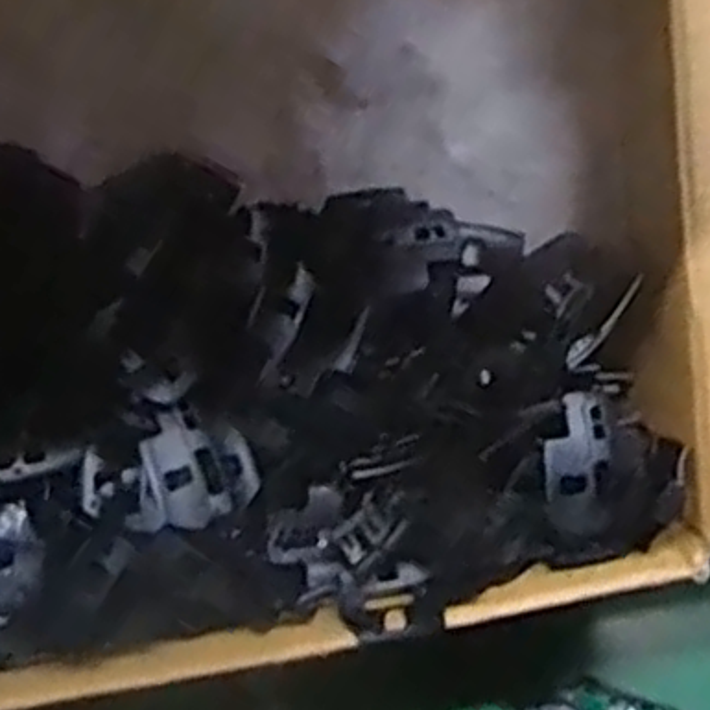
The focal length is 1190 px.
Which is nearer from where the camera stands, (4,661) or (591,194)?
(4,661)

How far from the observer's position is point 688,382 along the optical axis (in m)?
0.532

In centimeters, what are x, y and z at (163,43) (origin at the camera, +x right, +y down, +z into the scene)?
(-8.9, -14.4, 55.7)

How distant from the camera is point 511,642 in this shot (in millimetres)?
625

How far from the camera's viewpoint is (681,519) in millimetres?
549

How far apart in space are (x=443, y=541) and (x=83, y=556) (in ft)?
0.544

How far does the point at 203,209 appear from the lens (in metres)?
0.568

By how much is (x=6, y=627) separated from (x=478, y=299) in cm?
27.6

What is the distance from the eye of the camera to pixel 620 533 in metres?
0.565

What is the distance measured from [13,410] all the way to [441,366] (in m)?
0.199

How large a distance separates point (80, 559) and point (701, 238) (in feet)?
1.019

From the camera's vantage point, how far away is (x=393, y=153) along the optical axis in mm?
583

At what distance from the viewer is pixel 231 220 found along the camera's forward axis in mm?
571

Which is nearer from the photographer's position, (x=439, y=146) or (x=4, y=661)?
(x=4, y=661)

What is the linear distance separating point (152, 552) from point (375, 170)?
21.2cm

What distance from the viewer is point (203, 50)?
56.0 cm

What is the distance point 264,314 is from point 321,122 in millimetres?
99

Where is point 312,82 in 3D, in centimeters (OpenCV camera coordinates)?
(-2.0, -12.9, 57.0)

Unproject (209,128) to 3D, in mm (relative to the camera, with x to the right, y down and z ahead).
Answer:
(-70, -108, 571)

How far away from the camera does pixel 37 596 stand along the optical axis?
0.529 metres
